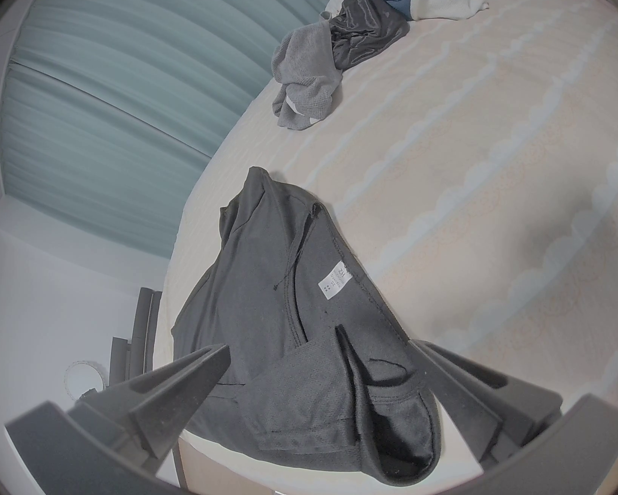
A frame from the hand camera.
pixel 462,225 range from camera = 11.0 centimeters
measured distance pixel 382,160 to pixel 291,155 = 18.1 centimeters
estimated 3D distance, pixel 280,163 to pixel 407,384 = 34.3 centimeters
